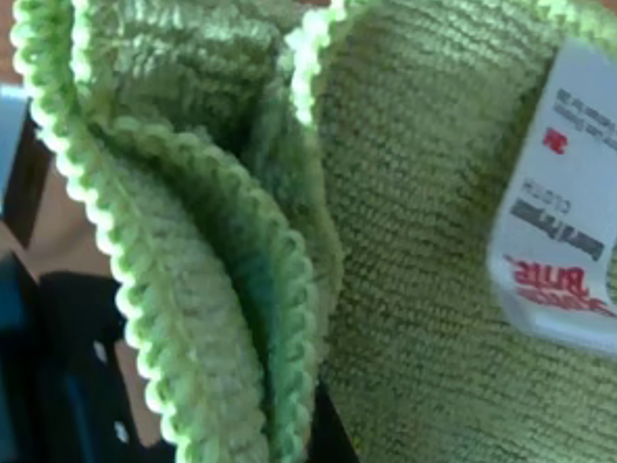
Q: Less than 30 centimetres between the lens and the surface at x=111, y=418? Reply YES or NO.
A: YES.
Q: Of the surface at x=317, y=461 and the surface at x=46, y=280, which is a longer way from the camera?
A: surface at x=46, y=280
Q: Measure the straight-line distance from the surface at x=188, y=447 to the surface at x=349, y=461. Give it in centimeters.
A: 1.7
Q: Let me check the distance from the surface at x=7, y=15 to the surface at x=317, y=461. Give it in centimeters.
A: 34.5
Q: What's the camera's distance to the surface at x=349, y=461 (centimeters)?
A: 7.1
